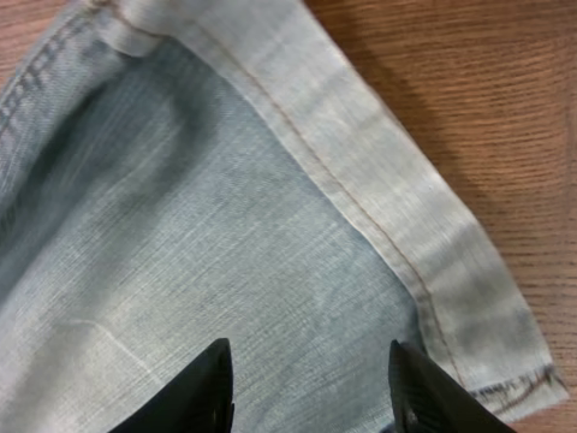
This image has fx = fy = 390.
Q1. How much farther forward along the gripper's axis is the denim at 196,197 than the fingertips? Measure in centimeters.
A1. roughly 7.4 cm

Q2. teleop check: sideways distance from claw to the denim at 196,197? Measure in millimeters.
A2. left: 50 mm

